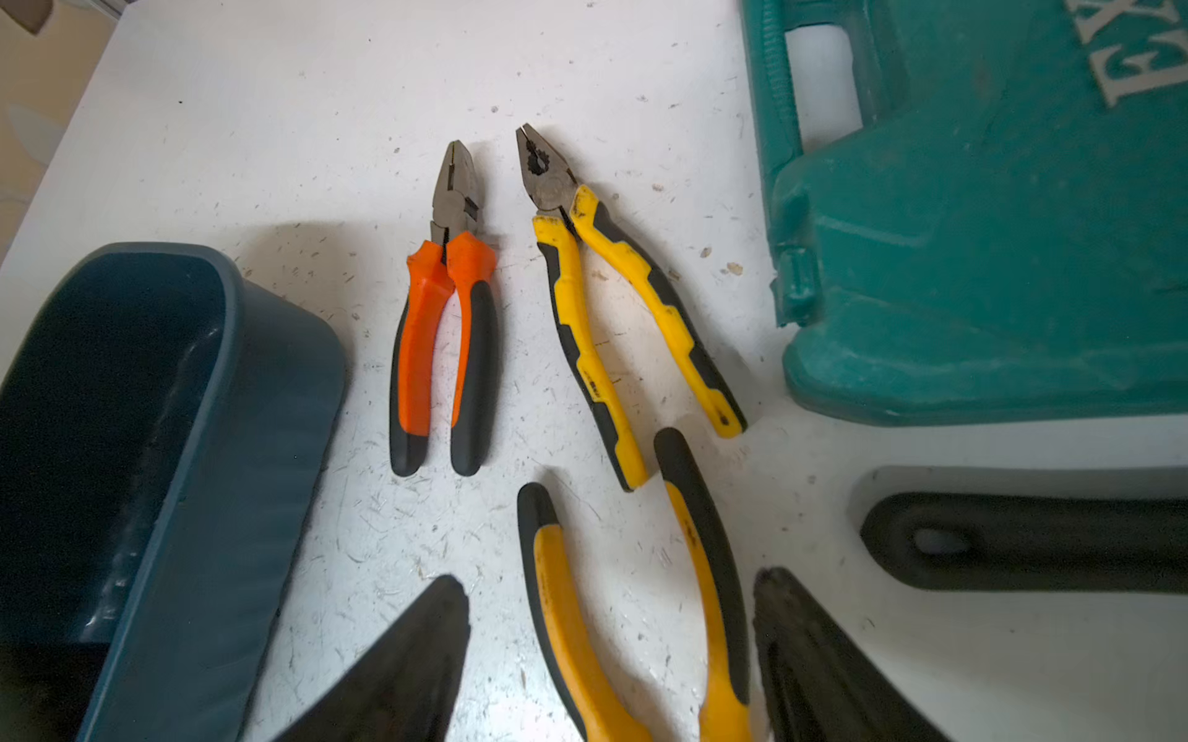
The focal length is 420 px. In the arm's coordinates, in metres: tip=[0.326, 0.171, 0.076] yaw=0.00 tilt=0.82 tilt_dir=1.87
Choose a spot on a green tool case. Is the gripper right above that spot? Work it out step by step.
Green tool case: pixel (979, 233)
Spot straight below the gripper: (670, 568)
Gap right in the picture ≈ 0.090 m
Gap up in the picture ≈ 0.082 m
Picture right, in the arm's axes = (cos(yaw), sin(yaw)) = (cos(0.00), sin(0.00)) = (1.000, 0.000)
Picture up, in the arm's axes = (-sin(yaw), cos(yaw)) = (0.000, 1.000)
Move = gap right × picture right + gap up × picture up = 0.090 × (1.000, 0.000) + 0.082 × (0.000, 1.000) = (0.090, 0.082) m
Target = tip + move = (0.326, 0.171) + (0.090, 0.082) = (0.416, 0.253) m
Length of the move = √(0.090² + 0.082²) = 0.122 m
Lined up (within 0.02 m)? 0.122 ≥ 0.02, so no
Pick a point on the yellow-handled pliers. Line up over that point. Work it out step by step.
Yellow-handled pliers: pixel (571, 214)
Spot straight below the gripper: (670, 568)
Gap right in the picture ≈ -0.037 m
Gap up in the picture ≈ 0.141 m
Picture right, in the arm's axes = (cos(yaw), sin(yaw)) = (cos(0.00), sin(0.00)) = (1.000, 0.000)
Picture up, in the arm's axes = (-sin(yaw), cos(yaw)) = (0.000, 1.000)
Move = gap right × picture right + gap up × picture up = -0.037 × (1.000, 0.000) + 0.141 × (0.000, 1.000) = (-0.037, 0.141) m
Target = tip + move = (0.326, 0.171) + (-0.037, 0.141) = (0.289, 0.312) m
Length of the move = √((-0.037)² + 0.141²) = 0.146 m
Lined up to begin with (within 0.02 m)? 0.146 ≥ 0.02, so no
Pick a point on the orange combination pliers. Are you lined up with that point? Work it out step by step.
Orange combination pliers: pixel (451, 264)
Spot straight below the gripper: (670, 568)
Gap right in the picture ≈ -0.096 m
Gap up in the picture ≈ 0.124 m
Picture right, in the arm's axes = (cos(yaw), sin(yaw)) = (cos(0.00), sin(0.00)) = (1.000, 0.000)
Picture up, in the arm's axes = (-sin(yaw), cos(yaw)) = (0.000, 1.000)
Move = gap right × picture right + gap up × picture up = -0.096 × (1.000, 0.000) + 0.124 × (0.000, 1.000) = (-0.096, 0.124) m
Target = tip + move = (0.326, 0.171) + (-0.096, 0.124) = (0.230, 0.295) m
Length of the move = √((-0.096)² + 0.124²) = 0.157 m
Lined up (within 0.02 m)? 0.157 ≥ 0.02, so no
